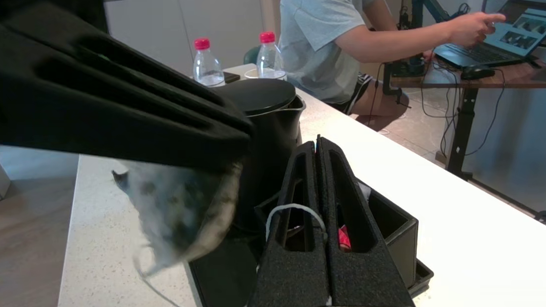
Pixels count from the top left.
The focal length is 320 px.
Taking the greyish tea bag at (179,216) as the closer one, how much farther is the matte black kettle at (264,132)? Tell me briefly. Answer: Estimated 290 millimeters.
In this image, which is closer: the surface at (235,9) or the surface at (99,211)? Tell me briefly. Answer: The surface at (99,211), by the look of it.
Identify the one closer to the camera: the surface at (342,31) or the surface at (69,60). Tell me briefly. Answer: The surface at (69,60) is in front.
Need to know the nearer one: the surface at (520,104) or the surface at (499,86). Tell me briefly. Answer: Closer: the surface at (499,86)
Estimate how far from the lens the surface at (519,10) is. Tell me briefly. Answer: Approximately 1193 millimeters.
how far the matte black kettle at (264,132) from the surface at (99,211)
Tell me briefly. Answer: They're about 368 millimeters apart.
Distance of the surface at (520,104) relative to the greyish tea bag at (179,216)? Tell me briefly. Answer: Somewhere around 1716 millimeters.
